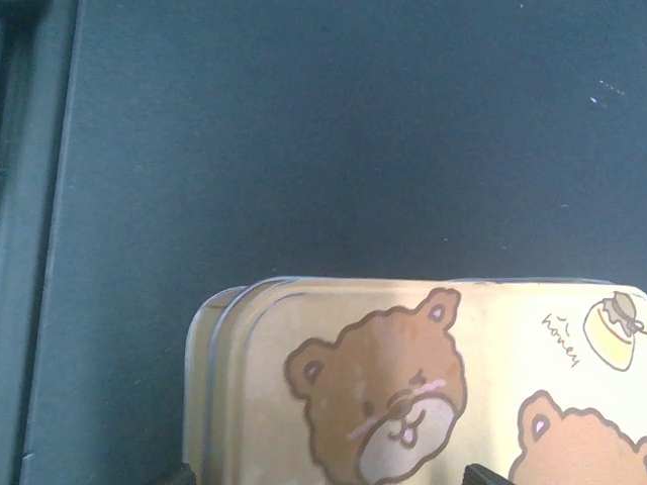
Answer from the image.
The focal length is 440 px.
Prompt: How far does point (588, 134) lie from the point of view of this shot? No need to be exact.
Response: About 29 cm

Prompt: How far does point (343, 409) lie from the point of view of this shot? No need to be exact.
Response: About 11 cm

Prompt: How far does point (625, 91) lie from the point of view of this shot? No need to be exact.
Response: About 32 cm

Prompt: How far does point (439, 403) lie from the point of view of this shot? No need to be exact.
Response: About 13 cm

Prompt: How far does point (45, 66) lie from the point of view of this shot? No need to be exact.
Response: About 14 cm

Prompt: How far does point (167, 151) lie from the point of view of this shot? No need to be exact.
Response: About 15 cm

